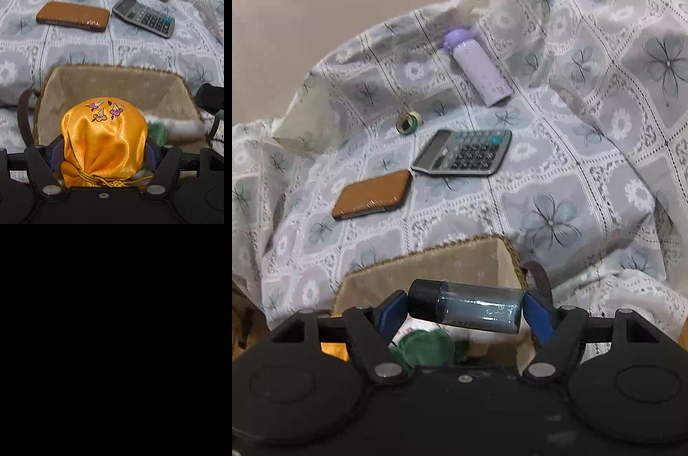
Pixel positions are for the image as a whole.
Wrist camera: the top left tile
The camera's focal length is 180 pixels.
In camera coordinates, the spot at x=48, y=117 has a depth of 22.4 cm.
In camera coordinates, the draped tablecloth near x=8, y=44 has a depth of 27.3 cm.
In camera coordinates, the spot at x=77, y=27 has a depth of 31.9 cm.
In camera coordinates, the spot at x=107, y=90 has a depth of 30.4 cm.
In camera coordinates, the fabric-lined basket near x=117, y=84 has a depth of 29.9 cm.
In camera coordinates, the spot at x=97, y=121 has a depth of 12.4 cm.
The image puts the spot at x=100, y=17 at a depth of 32.9 cm.
